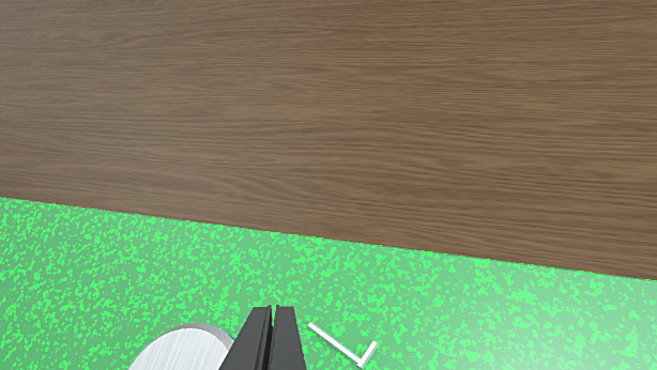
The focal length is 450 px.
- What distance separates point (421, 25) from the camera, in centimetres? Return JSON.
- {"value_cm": 164.4}
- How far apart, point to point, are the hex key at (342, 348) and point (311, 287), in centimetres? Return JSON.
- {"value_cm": 5.4}
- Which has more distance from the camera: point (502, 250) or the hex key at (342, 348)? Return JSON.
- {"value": "point (502, 250)"}
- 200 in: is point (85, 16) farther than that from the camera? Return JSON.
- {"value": false}
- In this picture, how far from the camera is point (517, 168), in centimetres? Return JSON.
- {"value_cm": 123.5}
